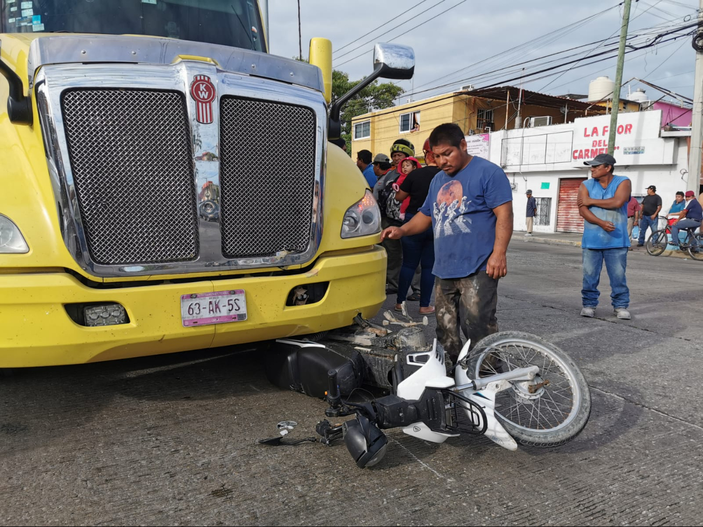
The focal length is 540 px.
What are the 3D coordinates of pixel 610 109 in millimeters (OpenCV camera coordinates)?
(14178, -8415, 29688)

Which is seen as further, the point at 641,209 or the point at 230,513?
the point at 641,209

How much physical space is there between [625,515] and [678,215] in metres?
17.1

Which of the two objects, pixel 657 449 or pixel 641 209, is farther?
pixel 641 209

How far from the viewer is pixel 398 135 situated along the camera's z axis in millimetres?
36844

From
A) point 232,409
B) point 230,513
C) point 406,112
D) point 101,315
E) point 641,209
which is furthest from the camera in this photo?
point 406,112

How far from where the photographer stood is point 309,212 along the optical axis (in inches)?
125

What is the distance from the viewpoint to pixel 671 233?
15461 mm

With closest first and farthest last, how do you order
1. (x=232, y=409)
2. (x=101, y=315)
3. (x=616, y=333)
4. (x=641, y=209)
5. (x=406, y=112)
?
(x=101, y=315) < (x=232, y=409) < (x=616, y=333) < (x=641, y=209) < (x=406, y=112)

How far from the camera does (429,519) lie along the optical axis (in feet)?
7.08

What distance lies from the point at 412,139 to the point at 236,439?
33960mm

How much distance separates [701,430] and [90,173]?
139 inches

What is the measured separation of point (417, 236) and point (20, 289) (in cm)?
392

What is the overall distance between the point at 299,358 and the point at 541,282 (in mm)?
6285

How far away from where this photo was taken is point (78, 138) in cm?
261

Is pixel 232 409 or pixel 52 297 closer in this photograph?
pixel 52 297

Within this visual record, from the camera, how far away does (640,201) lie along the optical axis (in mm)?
20969

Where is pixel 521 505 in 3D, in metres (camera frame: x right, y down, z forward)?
(0.71, 1.01, 2.26)

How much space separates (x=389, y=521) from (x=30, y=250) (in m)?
1.99

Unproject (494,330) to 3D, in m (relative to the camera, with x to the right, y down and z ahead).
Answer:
(0.87, 0.41, 3.31)

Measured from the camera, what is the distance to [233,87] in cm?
283

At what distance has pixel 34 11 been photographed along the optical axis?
11.8 ft

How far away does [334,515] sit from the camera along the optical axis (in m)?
2.17
